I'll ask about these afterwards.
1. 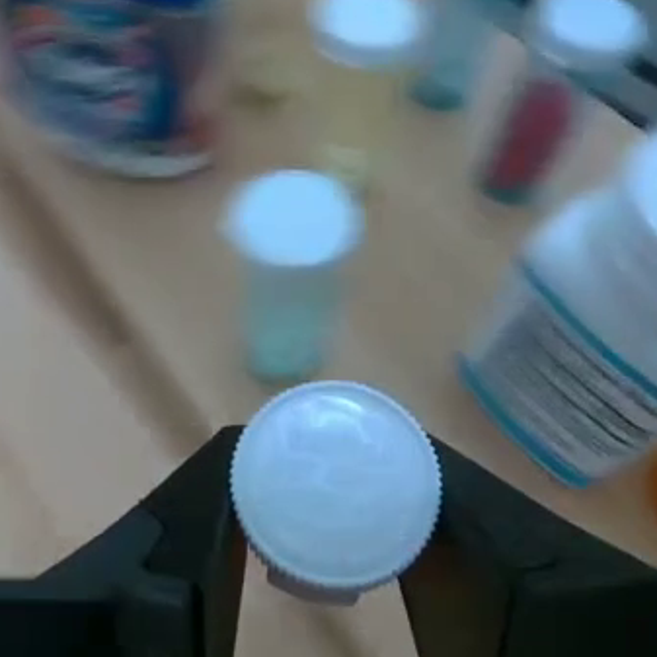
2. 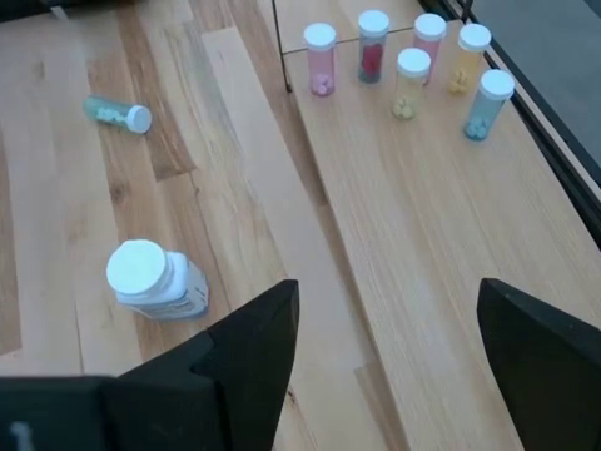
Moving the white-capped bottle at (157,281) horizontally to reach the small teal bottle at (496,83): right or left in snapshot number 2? right
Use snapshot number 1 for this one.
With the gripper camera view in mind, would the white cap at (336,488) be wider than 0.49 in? yes
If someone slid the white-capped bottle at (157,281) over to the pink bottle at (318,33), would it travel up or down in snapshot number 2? up
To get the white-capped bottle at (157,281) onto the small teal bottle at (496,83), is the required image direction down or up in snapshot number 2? up
